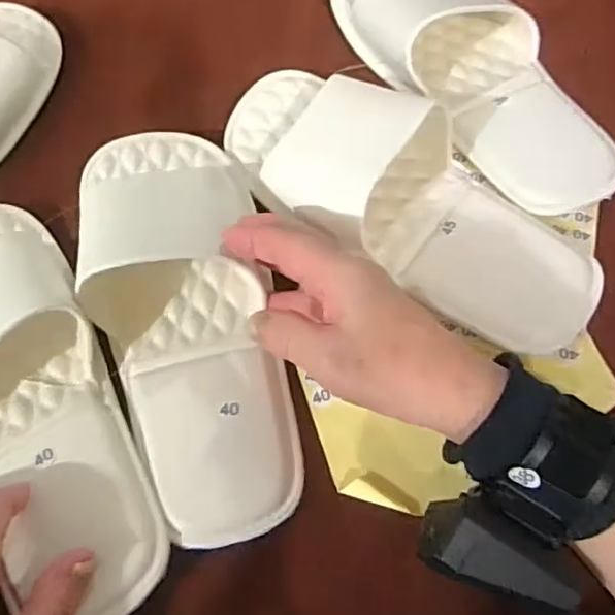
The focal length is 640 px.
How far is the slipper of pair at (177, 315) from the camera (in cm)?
37.0
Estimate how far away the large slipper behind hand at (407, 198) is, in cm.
39.3
